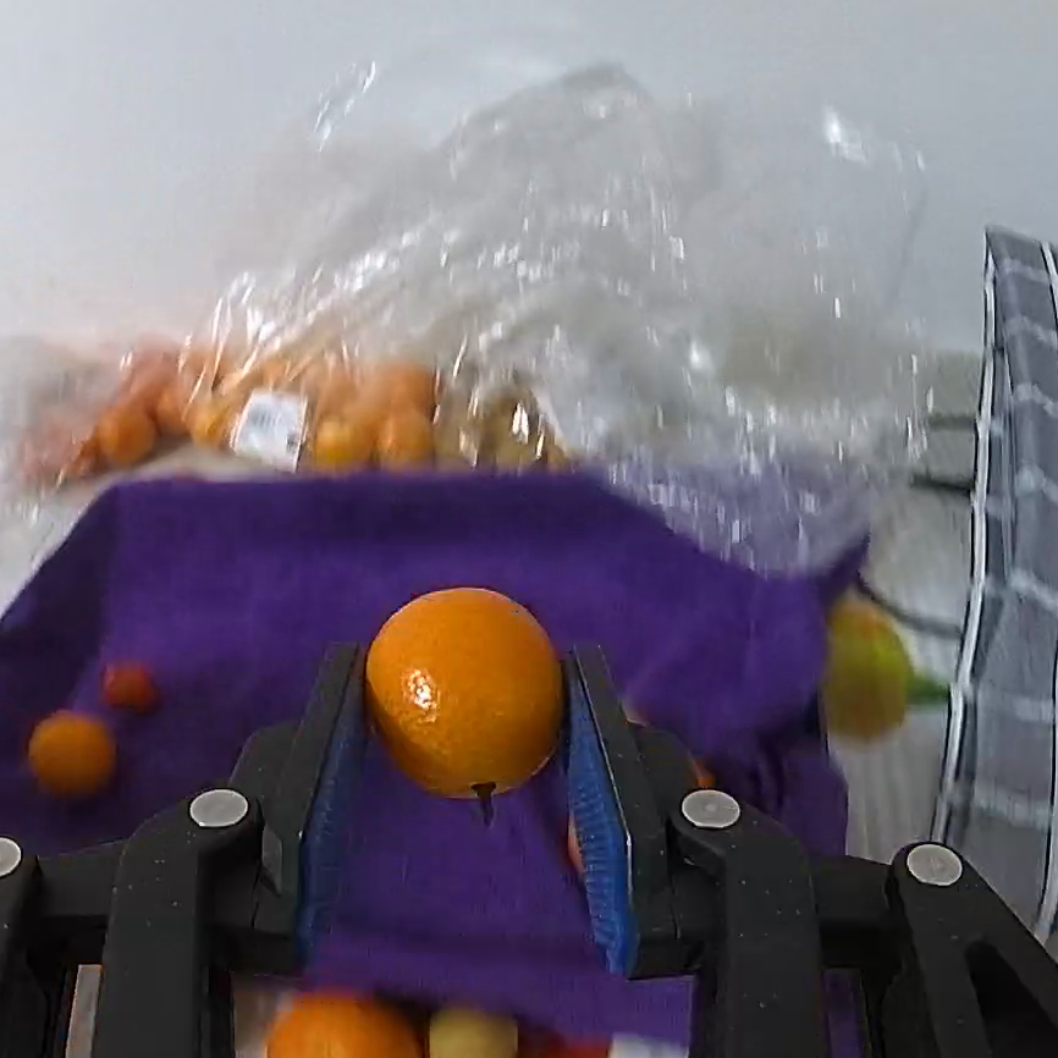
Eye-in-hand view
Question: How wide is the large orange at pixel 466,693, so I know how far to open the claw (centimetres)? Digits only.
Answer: 2.9

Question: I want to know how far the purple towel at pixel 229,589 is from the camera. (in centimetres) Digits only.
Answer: 33.6

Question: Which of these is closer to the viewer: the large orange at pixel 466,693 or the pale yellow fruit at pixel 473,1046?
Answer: large orange

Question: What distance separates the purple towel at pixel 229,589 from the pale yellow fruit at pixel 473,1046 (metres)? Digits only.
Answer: 0.236

